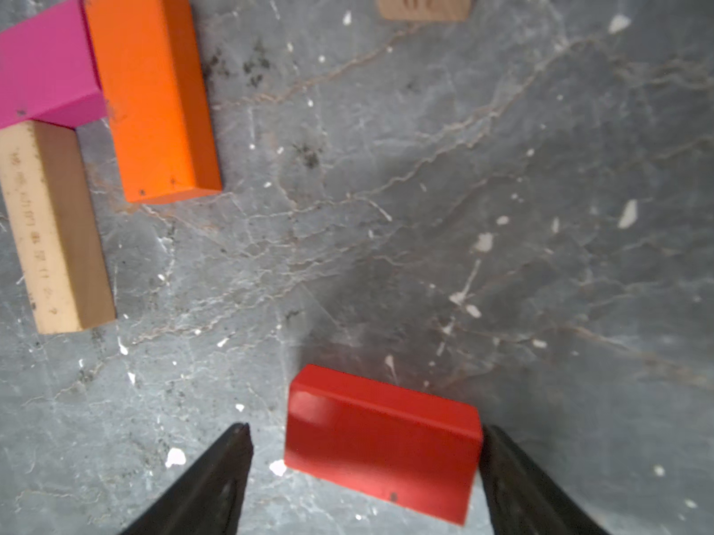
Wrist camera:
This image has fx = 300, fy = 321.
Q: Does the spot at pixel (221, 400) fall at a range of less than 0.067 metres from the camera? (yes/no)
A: no
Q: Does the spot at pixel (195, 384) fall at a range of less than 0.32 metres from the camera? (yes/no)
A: yes
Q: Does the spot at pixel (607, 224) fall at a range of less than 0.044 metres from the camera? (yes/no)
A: no
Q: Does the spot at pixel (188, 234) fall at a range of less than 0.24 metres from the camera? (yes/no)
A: yes
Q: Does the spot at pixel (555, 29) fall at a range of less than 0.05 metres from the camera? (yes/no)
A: no
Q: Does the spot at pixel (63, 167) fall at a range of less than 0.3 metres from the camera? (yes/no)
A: yes
